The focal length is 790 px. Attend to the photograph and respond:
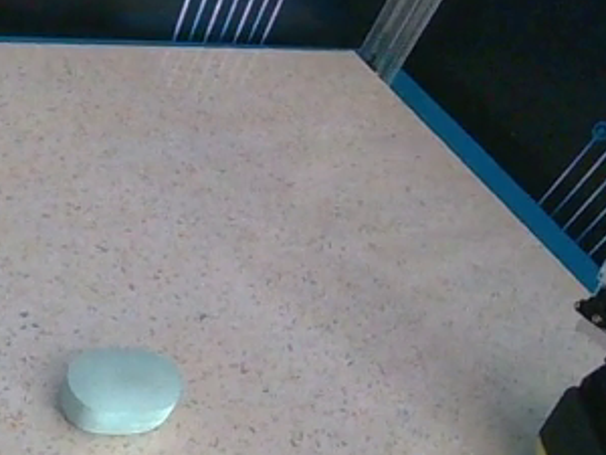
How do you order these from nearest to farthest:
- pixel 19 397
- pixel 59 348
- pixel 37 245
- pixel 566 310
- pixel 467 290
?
pixel 19 397 < pixel 59 348 < pixel 37 245 < pixel 467 290 < pixel 566 310

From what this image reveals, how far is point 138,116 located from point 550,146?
0.424 meters

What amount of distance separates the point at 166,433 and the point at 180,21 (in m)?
0.445

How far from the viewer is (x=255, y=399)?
17.67 inches

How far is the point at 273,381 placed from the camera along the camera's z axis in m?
0.466

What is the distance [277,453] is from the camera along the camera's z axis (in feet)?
1.396

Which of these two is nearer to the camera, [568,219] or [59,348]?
[59,348]

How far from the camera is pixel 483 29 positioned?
84.7 cm

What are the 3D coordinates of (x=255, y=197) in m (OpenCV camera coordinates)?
(-0.036, -0.022, 0.596)

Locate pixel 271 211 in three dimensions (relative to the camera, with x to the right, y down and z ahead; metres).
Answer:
(-0.024, -0.011, 0.592)

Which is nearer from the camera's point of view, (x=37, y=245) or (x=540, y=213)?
(x=37, y=245)

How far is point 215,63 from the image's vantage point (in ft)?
2.367

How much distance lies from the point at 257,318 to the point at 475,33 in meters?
0.488

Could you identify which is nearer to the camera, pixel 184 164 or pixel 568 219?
pixel 184 164

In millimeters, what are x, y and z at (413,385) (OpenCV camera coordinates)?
(73, 105, 518)

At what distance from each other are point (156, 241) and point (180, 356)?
0.094 metres

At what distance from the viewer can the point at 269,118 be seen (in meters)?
0.693

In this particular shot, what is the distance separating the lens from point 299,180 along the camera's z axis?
640mm

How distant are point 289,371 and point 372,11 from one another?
526 millimetres

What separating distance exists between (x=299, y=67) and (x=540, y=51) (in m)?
0.239

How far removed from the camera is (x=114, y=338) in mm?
435

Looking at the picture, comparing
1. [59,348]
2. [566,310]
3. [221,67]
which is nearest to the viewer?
[59,348]

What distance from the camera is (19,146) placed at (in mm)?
519
